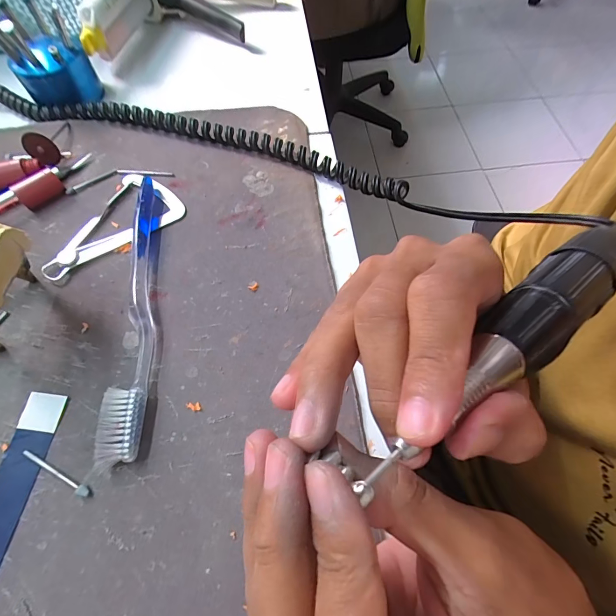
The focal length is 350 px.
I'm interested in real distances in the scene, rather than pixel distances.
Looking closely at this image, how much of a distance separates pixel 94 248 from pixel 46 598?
189 mm

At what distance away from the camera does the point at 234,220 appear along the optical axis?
0.809ft

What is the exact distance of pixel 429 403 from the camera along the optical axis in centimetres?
9.4

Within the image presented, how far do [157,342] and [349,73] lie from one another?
1528 mm

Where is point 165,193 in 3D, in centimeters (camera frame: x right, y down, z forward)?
(-10.5, -8.5, 25.8)

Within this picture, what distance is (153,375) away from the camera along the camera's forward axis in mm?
196

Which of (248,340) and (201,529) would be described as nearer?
(201,529)

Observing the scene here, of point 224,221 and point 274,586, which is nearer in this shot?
point 274,586

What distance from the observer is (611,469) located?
22.6 centimetres

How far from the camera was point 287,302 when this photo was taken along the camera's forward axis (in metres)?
0.22

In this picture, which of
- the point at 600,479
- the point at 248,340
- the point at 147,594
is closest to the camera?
the point at 147,594

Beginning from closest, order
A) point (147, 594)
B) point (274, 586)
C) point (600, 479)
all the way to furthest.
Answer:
point (274, 586) → point (147, 594) → point (600, 479)

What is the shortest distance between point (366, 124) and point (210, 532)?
59.10 inches

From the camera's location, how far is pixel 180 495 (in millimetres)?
169

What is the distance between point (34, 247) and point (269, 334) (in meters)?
0.18

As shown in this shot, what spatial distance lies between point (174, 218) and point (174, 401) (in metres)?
0.13

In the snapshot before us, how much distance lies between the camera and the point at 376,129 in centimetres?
138.2

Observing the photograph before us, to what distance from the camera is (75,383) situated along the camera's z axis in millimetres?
195

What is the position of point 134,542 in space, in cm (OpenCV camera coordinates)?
(-8.0, 10.8, 16.1)

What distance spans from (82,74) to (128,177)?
12.2 centimetres

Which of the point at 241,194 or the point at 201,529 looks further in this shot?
the point at 241,194

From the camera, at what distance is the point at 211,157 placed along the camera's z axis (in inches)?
10.90

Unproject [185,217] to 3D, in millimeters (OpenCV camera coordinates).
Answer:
(-87, -65, 249)
